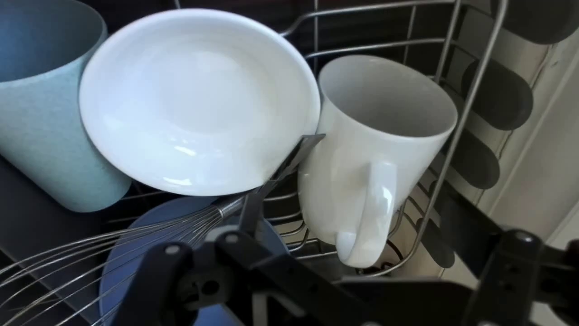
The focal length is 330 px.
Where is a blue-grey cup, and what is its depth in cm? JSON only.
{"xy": [40, 91], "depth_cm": 16.1}
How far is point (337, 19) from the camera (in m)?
0.241
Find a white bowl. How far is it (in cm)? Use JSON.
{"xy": [200, 100], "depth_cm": 21.4}
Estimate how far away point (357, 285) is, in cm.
9.0
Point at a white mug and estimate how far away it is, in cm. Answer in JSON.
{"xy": [371, 154], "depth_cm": 20.0}
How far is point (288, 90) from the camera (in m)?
0.204
